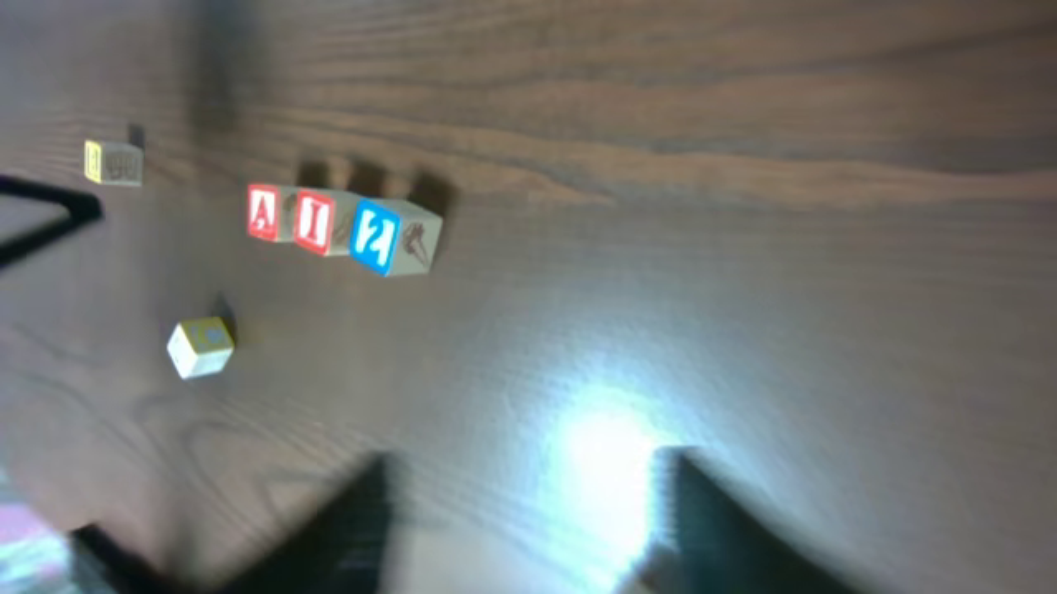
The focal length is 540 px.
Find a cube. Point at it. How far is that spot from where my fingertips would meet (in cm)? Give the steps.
Where the fingertips would meet: pixel (522, 491), depth ≈ 9.5 cm
Cube: pixel (200, 340), depth ≈ 37.9 cm
Forward = object depth - fingertip depth = 37.9 - 9.5 = 28.4 cm
Right of the fingertips ≈ -23.0 cm
Down from the fingertips ≈ -0.2 cm
Distance = sqrt(forward^2 + right^2 + down^2) = sqrt(28.4^2 + (-23.0)^2 + (-0.2)^2) = 36.5 cm
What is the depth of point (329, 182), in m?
0.32
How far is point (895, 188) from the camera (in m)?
0.17
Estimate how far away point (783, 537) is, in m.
0.20
